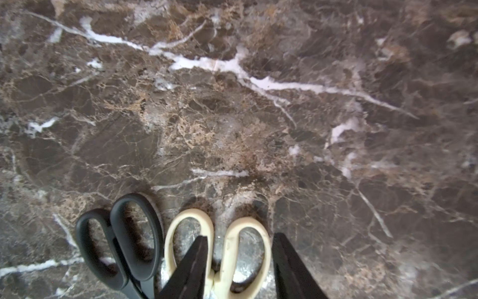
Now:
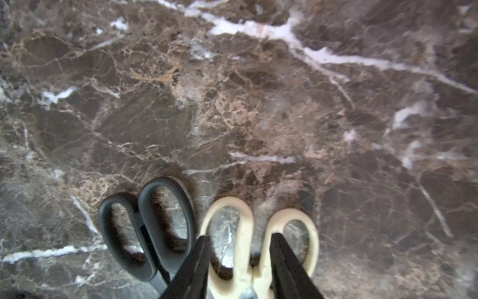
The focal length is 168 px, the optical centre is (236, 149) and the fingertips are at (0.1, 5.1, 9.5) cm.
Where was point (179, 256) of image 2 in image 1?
[148, 265]
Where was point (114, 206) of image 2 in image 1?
[91, 221]
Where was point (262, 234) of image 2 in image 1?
[223, 242]
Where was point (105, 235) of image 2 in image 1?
[82, 248]
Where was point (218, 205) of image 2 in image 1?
[182, 217]
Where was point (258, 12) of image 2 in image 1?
[210, 50]
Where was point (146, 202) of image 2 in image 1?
[117, 216]
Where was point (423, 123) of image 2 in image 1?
[357, 137]
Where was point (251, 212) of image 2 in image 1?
[211, 222]
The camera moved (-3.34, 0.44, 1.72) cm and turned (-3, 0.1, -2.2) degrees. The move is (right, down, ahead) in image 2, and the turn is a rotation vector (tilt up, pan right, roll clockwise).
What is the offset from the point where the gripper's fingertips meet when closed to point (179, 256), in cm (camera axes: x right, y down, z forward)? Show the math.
Match in image 1: (148, 265)
Lens distortion: small
Corrected for the turn = (148, 265) rotated by (3, -0.1, 2.2) degrees = (146, 249)
Shift in x = 146 − 179 = -33 px
Pixels from centre = 146 − 236 = -90 px
Depth = (focal length × move right − pixels from centre × move ahead) / shift = (168 × (-3.34) − (-90) × 1.72) / (-33) = (-561.12 − (-154.8)) / (-33) = -406.32 / (-33) = 12.3 cm
Right of the camera ≈ -4.2 cm
Down from the camera ≈ 7.3 cm
From the fingertips = (right, down, depth) − fingertips = (-4.2, 7.3, 12.3) − (0.1, 5.1, 9.5) = (-4.3, 2.2, 2.8) cm
If I closed now, would that point be between the fingertips? no
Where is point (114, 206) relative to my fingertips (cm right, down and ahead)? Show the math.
Match in image 1: (91, 221)
Lens distortion: small
Corrected for the turn = (91, 221) rotated by (3, -0.1, 2.2) degrees = (91, 205)
Shift in x = 91 − 114 = -23 px
Pixels from centre = 91 − 236 = -145 px
Depth = (focal length × move right − pixels from centre × move ahead) / shift = (168 × (-3.34) − (-145) × 1.72) / (-23) = (-561.12 − (-249.4)) / (-23) = -311.72 / (-23) = 13.6 cm
Right of the camera ≈ -10.0 cm
Down from the camera ≈ 4.3 cm
From the fingertips = (right, down, depth) − fingertips = (-10.0, 4.3, 13.6) − (0.1, 5.1, 9.5) = (-10.1, -0.8, 4.1) cm
If I closed now, would that point be between the fingertips? no
